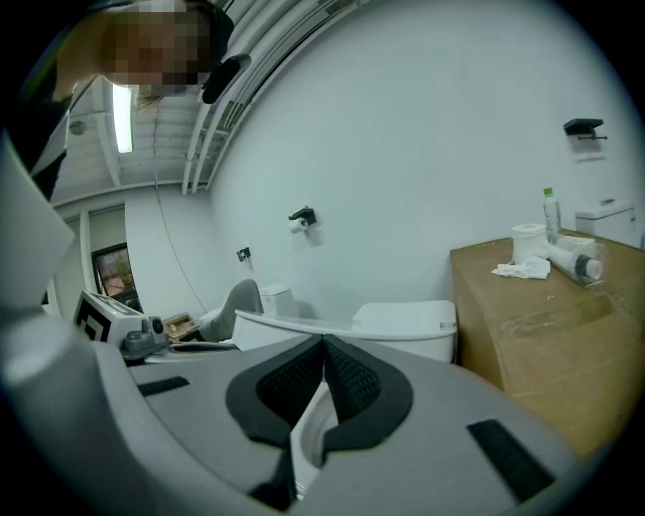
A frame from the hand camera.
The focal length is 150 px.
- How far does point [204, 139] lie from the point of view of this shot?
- 131 cm
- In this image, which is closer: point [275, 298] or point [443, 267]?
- point [443, 267]
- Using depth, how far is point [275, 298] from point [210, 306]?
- 190 cm
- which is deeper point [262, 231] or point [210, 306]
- point [210, 306]
